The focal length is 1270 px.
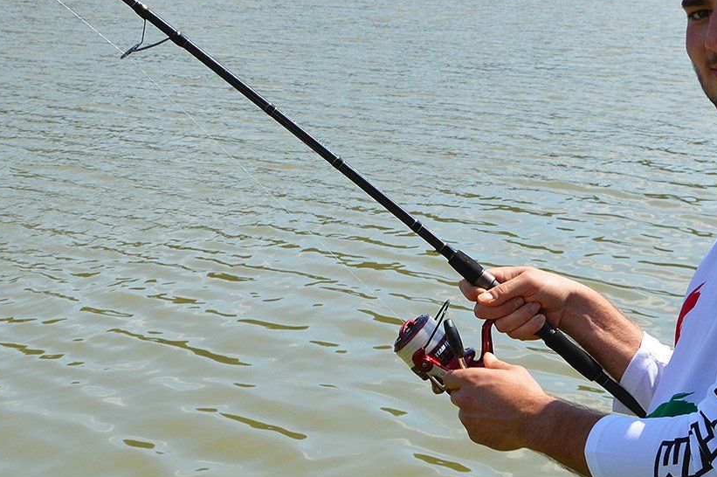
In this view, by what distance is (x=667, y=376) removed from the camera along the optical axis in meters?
2.18

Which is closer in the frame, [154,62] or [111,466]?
[111,466]

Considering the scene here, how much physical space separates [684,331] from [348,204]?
8.01m

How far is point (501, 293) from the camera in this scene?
2.81 meters

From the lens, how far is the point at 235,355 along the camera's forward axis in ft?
22.8

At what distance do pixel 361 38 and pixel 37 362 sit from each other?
15494mm

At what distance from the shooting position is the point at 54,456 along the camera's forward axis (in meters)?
5.71

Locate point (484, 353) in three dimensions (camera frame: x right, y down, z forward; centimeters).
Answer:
(26, 24, 272)

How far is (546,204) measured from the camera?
1029cm

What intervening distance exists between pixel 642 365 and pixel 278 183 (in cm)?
840

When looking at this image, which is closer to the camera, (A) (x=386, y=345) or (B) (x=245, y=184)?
(A) (x=386, y=345)

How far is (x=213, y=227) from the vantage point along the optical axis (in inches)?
372

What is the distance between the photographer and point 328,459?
5793 mm

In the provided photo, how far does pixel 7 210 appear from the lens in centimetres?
981

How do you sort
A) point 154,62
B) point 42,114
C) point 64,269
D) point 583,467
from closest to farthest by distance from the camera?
point 583,467 → point 64,269 → point 42,114 → point 154,62

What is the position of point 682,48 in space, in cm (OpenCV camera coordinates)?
(531, -313, 2122)

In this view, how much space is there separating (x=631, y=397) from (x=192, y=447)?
3549 mm

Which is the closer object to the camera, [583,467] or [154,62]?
[583,467]

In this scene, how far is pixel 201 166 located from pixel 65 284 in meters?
3.59

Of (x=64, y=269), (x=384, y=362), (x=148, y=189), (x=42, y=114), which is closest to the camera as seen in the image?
(x=384, y=362)

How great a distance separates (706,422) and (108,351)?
17.6 feet

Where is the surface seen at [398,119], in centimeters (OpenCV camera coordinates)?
(44, -133, 1419)

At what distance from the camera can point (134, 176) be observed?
435 inches
